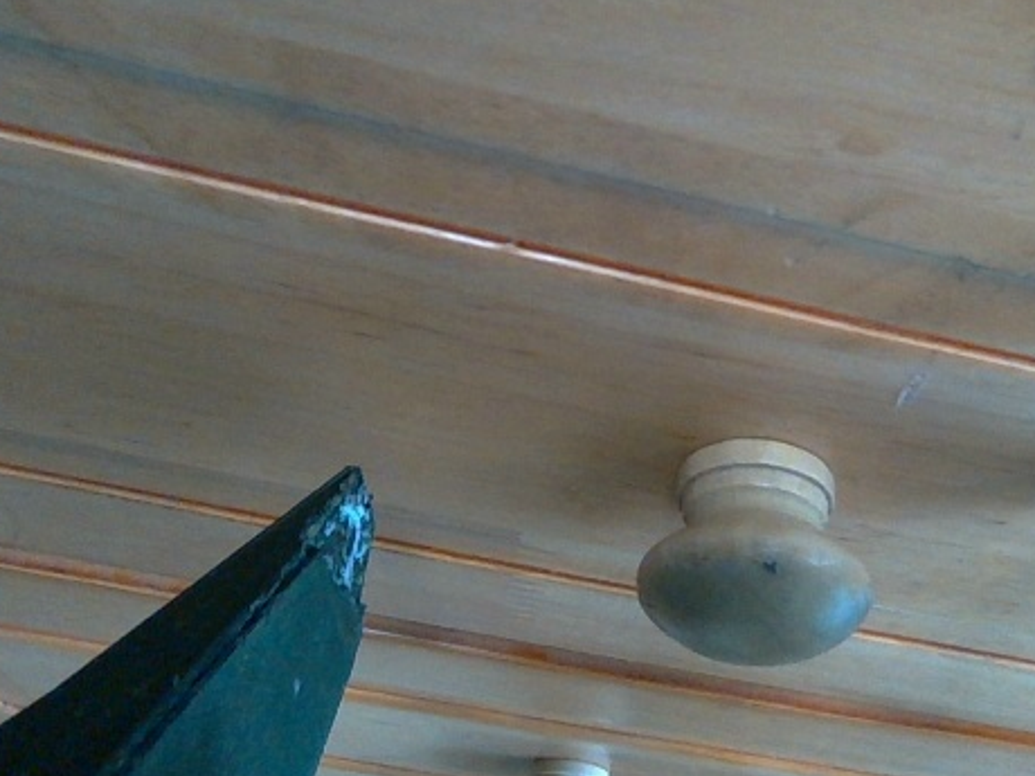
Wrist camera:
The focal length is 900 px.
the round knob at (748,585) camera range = 91 mm
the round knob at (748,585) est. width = 21 mm
